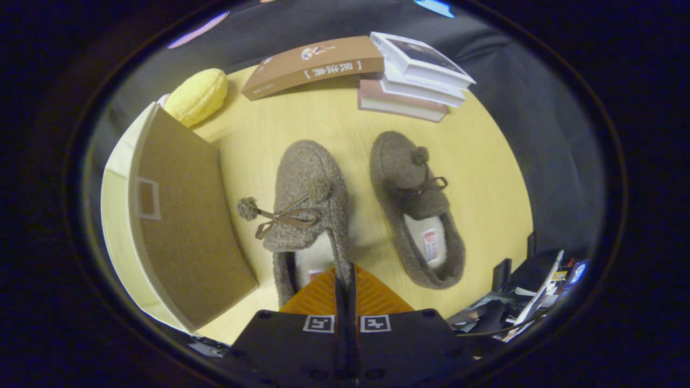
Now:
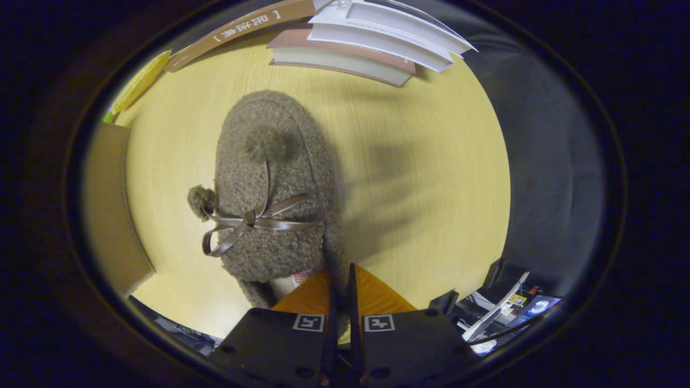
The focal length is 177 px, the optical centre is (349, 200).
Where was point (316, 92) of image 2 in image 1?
[400, 130]
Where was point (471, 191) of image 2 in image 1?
[497, 179]
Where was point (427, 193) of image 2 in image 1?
[475, 183]
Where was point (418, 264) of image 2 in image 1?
[483, 230]
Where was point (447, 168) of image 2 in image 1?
[480, 167]
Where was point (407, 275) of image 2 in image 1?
[480, 239]
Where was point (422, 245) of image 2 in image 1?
[482, 216]
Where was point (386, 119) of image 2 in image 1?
[441, 143]
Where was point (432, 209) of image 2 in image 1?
[480, 192]
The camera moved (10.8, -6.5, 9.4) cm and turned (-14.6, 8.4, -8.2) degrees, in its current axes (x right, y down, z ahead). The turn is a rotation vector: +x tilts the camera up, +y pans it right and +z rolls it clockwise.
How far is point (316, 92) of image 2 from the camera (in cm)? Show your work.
Match in image 1: (400, 130)
Lens distortion: too large to triangulate
Estimated depth ≈ 14.9 cm
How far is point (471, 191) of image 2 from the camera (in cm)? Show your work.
Match in image 1: (497, 179)
Lens distortion: too large to triangulate
Estimated depth ≈ 19.6 cm
